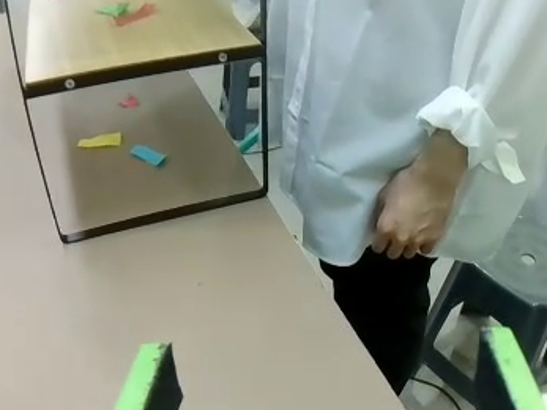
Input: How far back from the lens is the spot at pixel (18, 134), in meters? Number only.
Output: 0.668
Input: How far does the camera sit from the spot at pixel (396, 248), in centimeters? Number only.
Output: 69.8
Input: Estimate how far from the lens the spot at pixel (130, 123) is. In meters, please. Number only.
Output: 0.693
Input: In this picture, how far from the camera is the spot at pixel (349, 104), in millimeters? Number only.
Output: 641
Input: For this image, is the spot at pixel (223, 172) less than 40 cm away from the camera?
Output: No.
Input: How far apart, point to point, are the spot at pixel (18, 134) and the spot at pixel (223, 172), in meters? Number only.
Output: 0.281
